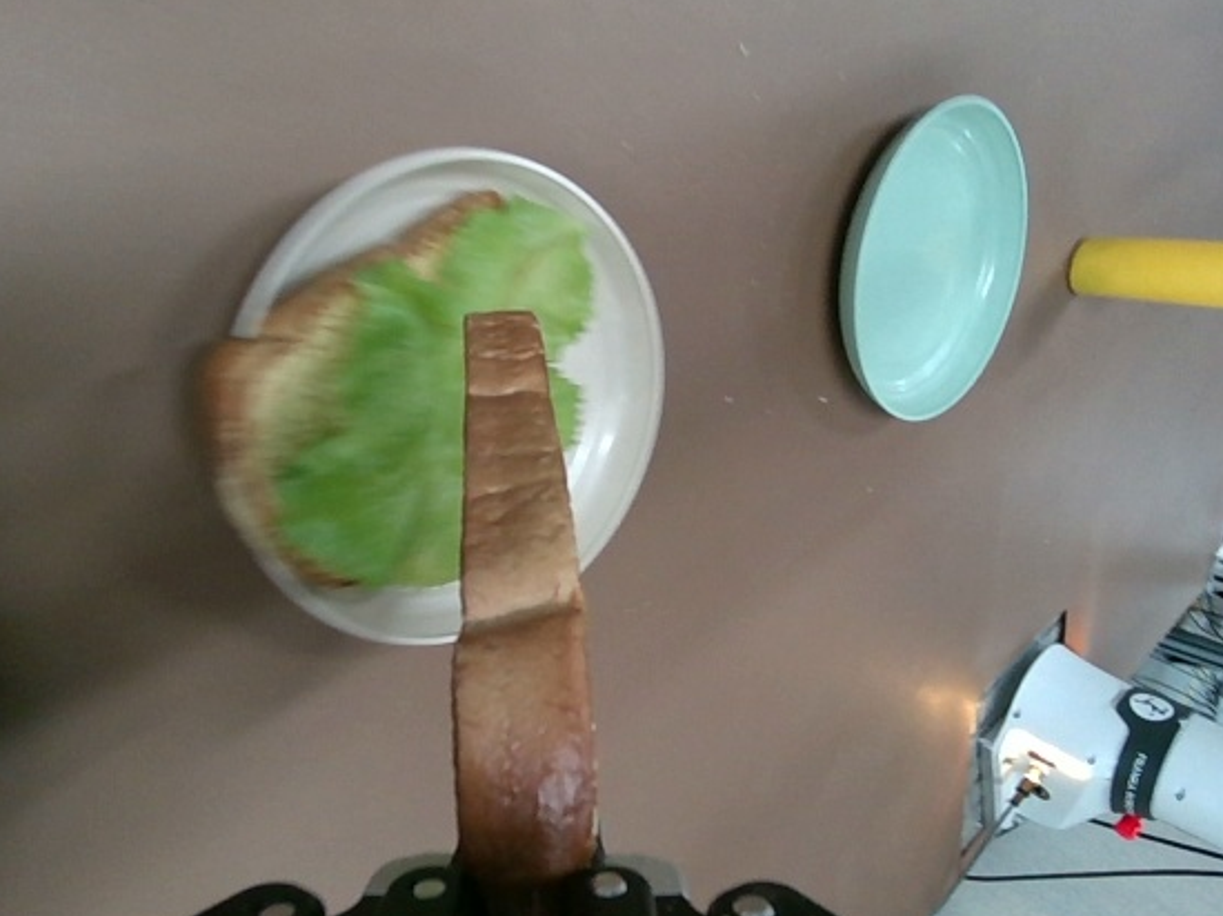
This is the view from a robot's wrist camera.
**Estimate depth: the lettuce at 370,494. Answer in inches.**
I'd estimate 12.2 in.

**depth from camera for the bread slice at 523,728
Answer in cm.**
Roughly 12.2 cm from the viewpoint.

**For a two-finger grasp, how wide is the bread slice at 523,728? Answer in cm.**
Around 1.9 cm across.

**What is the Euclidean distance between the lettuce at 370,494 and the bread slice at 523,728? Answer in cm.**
The distance is about 20.3 cm.

